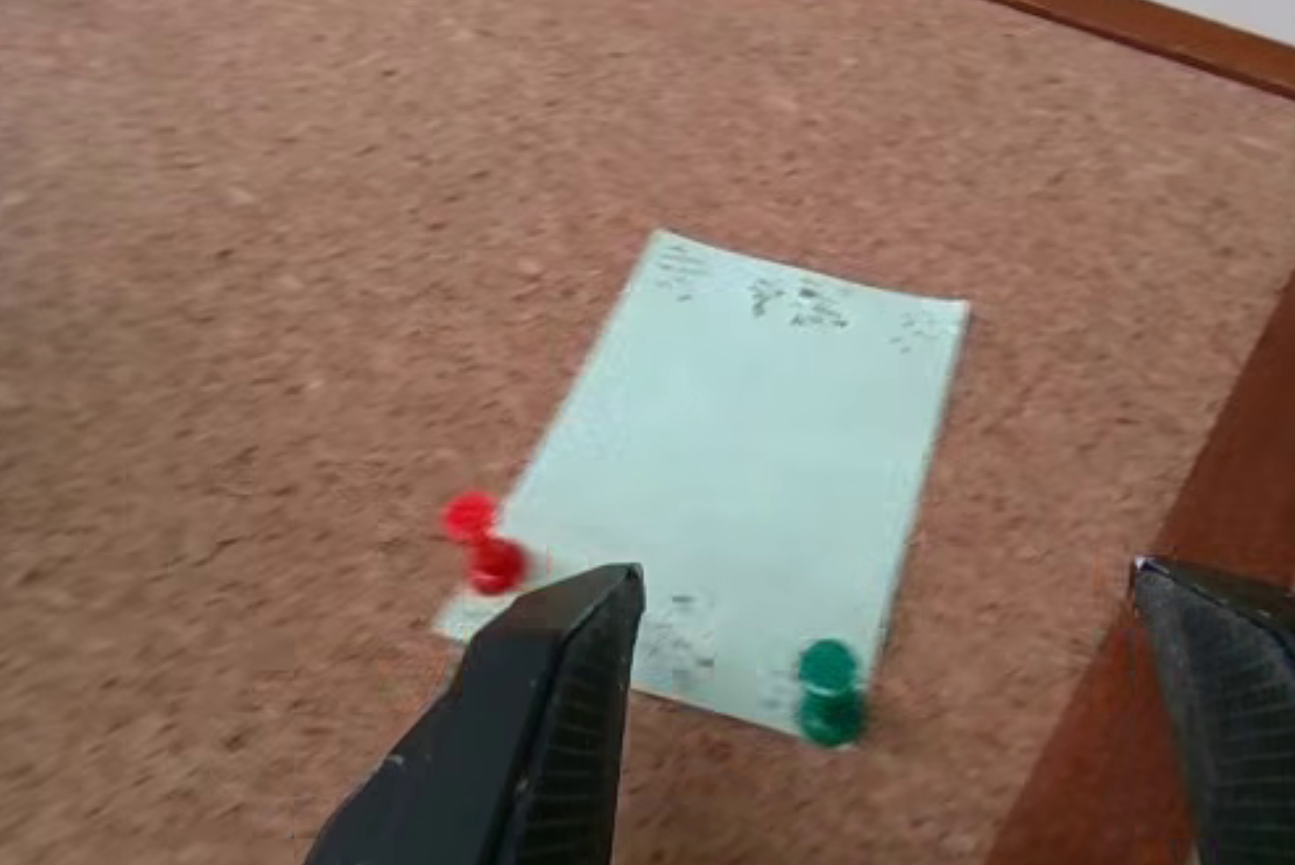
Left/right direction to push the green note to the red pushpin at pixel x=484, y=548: left.
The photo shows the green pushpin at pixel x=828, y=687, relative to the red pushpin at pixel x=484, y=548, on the right.
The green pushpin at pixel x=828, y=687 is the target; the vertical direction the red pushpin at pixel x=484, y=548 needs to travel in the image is down.
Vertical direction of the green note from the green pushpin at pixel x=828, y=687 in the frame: up
